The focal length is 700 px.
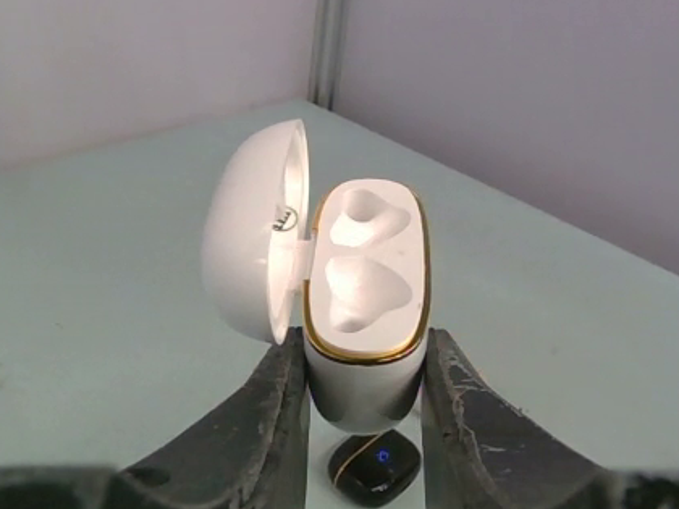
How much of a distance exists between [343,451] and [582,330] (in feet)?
0.86

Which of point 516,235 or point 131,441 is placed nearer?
point 131,441

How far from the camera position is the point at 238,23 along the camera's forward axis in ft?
2.66

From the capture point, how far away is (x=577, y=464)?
0.08 meters

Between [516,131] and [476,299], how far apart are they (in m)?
0.28

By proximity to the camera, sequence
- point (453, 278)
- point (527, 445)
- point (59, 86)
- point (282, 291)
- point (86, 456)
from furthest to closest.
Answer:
point (59, 86) > point (453, 278) > point (86, 456) > point (282, 291) > point (527, 445)

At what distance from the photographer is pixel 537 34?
73.4 cm

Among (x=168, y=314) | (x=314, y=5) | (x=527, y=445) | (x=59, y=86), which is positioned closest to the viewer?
(x=527, y=445)

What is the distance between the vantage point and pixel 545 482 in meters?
0.07

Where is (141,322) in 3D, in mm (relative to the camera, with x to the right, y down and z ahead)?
(-142, 49, 511)

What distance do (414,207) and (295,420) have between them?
58 millimetres

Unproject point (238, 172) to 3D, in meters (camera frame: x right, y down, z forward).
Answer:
(-0.018, -0.015, 0.130)

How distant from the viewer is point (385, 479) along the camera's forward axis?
1.280 ft

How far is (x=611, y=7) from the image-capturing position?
2.208 feet

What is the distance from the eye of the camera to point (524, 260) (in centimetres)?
65.0

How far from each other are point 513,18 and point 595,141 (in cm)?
16.2

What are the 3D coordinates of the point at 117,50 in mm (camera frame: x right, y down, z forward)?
(-222, -205, 715)

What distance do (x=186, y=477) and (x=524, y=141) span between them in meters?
0.76

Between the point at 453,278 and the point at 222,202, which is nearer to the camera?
the point at 222,202

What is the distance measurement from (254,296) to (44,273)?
1.580 feet

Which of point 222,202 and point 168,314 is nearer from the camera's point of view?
point 222,202

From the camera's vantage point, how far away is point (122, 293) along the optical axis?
53.7cm

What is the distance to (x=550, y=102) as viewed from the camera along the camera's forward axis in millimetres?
750
